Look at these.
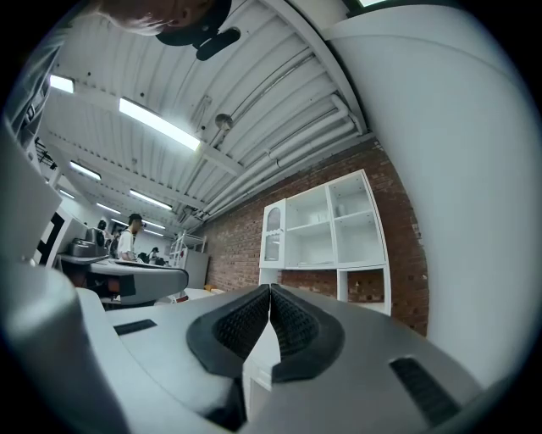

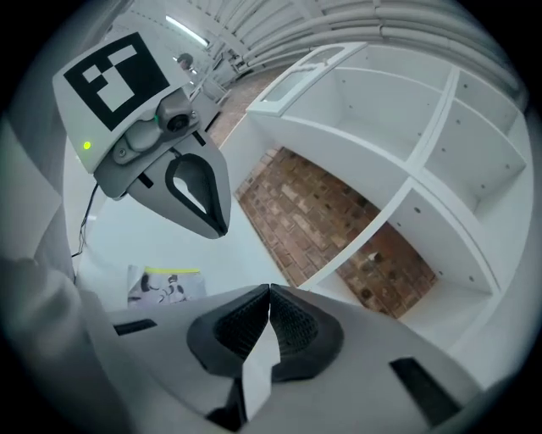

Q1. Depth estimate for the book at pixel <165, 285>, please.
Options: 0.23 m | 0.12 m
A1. 0.23 m

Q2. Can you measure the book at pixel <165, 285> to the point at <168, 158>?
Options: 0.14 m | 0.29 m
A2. 0.29 m

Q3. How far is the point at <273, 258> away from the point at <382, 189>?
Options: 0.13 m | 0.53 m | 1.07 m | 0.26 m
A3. 0.53 m

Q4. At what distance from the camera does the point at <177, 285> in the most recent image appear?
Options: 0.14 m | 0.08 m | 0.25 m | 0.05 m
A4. 0.25 m

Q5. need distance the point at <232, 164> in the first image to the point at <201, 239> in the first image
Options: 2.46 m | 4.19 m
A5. 2.46 m

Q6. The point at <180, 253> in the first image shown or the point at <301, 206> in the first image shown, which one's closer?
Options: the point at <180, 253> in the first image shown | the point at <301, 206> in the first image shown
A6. the point at <301, 206> in the first image shown

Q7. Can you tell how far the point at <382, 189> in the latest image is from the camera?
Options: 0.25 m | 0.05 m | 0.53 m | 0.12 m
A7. 0.25 m

